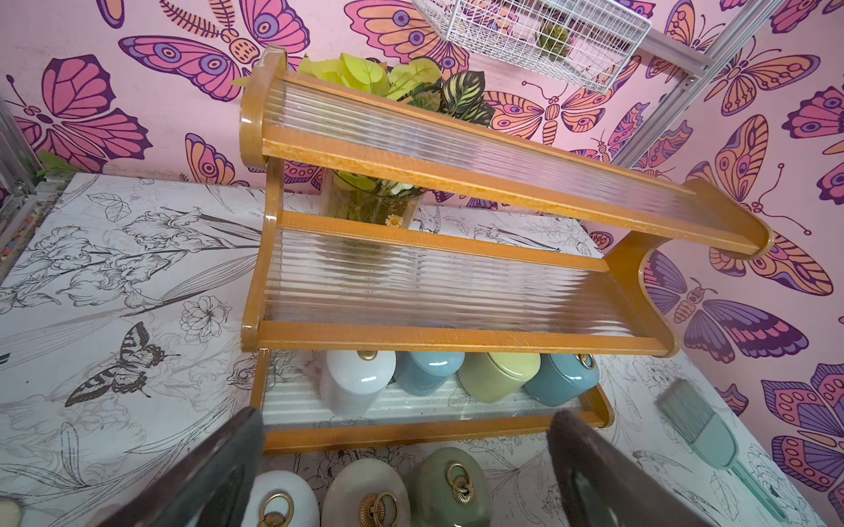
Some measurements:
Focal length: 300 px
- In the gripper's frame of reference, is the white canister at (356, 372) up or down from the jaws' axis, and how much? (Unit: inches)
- 5.4 inches down
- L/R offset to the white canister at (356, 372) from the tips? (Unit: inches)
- 2.0 inches left
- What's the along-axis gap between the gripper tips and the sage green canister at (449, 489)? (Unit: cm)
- 8.5 centimeters
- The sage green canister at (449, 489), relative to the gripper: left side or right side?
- right
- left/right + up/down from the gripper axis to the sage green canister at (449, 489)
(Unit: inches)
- 1.5 inches right and 8.0 inches down
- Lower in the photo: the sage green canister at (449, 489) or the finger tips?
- the sage green canister at (449, 489)
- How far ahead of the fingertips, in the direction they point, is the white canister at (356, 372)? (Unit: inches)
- 5.9 inches
